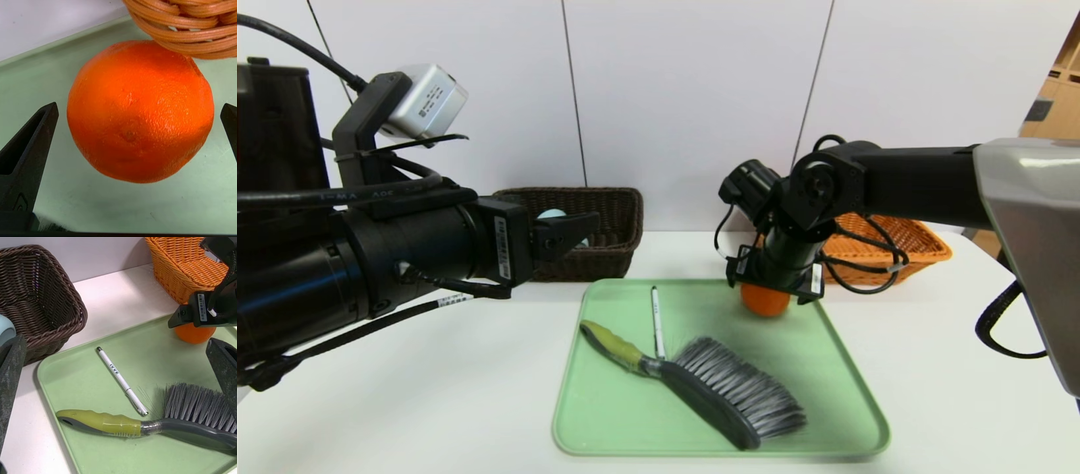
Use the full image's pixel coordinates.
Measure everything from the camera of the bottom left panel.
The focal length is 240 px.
Identify the one closer to the camera: the white pen at (122, 380) or the surface at (170, 264).
=> The white pen at (122, 380).
the depth at the surface at (186, 267)? In centimeters, please. Round it. Say it as you would aloud.
=> Fifty-nine centimetres.
Which is nearest the camera out of the brown basket at (51, 288) and the surface at (52, 459)?
=> The surface at (52, 459).
If I'm looking through this camera, how far away is the surface at (231, 290)? In centimeters, please. Round it. Say it as you would aloud.
=> Thirty-two centimetres.
